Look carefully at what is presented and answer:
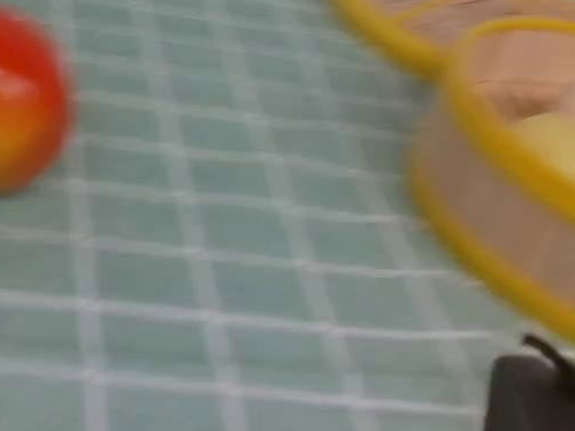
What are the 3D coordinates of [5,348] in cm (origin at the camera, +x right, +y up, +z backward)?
(-9.5, -4.5, -34.5)

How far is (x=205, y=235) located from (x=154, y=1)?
0.734 ft

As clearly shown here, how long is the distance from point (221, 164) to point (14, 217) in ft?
0.37

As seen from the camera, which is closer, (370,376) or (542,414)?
(542,414)

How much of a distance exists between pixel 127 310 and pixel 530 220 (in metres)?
0.17

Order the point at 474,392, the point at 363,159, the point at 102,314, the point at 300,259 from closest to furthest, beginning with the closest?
the point at 102,314 < the point at 474,392 < the point at 300,259 < the point at 363,159

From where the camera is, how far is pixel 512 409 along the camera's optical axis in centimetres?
11.0

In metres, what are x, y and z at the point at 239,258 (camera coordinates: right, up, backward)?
(-0.020, -0.017, -0.427)

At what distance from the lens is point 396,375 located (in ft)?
1.30

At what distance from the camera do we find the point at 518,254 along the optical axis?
45.0 centimetres

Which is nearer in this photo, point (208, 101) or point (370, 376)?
point (370, 376)

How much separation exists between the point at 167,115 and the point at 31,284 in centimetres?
15.1

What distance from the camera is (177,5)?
610mm

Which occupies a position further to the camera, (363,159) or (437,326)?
(363,159)

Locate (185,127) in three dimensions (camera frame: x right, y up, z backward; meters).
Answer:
(-0.049, 0.043, -0.499)

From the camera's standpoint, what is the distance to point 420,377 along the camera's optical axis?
1.314 ft

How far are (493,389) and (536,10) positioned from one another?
0.60 metres

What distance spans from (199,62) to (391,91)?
114mm

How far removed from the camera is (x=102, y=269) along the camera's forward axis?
15.49 inches

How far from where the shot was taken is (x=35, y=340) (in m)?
0.35

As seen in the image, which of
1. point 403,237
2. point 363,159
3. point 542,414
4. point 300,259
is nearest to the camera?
point 542,414

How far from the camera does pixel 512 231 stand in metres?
0.45

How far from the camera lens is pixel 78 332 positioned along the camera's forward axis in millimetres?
362
